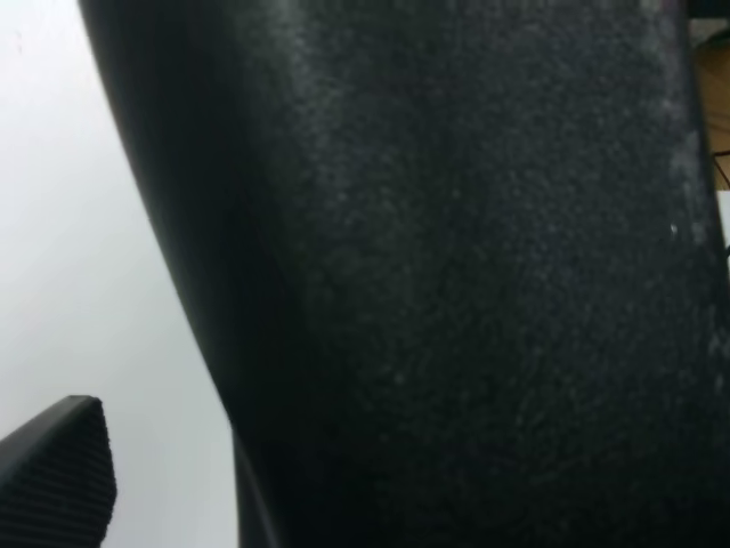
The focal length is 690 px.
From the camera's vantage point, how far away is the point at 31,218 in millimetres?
379

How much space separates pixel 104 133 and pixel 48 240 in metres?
0.069

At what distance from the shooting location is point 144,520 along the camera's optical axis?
1.088 ft

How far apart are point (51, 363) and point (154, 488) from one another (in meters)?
0.083

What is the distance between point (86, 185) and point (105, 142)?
2.8 centimetres

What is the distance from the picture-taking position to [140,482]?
1.106 ft

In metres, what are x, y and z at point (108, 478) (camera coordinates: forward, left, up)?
(0.121, 0.045, -0.035)

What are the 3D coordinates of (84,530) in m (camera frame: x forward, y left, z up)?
(0.110, 0.044, -0.040)

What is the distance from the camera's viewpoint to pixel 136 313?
1.198 feet

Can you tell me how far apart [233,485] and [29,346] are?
12.7 centimetres

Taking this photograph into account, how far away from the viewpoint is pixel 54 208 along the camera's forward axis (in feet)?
1.252

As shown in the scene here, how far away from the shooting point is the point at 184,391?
0.353m

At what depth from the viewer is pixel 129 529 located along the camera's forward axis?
0.330m

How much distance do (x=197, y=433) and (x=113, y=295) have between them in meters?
0.087

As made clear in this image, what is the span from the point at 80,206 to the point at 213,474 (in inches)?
6.44

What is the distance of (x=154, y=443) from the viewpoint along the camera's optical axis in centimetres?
34.4

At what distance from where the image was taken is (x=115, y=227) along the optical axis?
38.0 centimetres

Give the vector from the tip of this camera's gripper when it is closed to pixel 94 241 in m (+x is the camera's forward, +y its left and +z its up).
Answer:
(0.257, 0.151, 0.046)

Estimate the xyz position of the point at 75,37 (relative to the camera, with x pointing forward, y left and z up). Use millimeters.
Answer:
(416, 173, 141)
